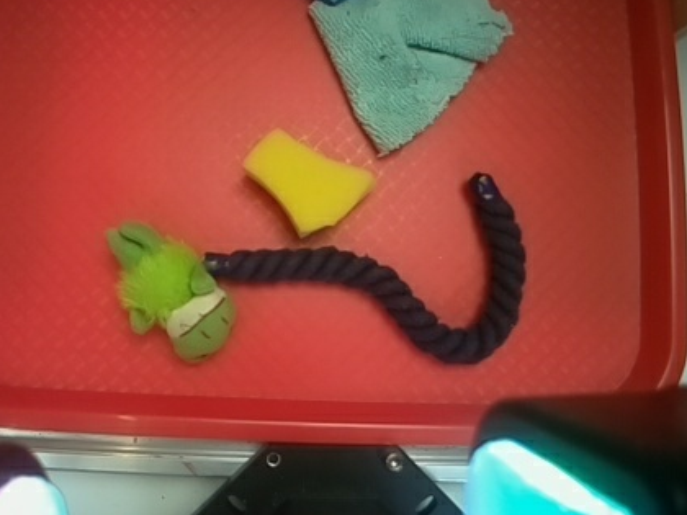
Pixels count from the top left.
1. If I'm looking through this camera, how far away is the point at <121, 363>?
From where the picture was taken, the point at <121, 363> is about 26.0 centimeters away.
2. Say how far the point at <7, 221> is from the point at <493, 241>.
Straight-line distance, the point at <7, 221> to the point at <493, 241>: 25.2 centimeters.
3. How far does the camera sit from the point at <7, 221>?
The point at <7, 221> has a depth from the camera of 25.8 centimeters.
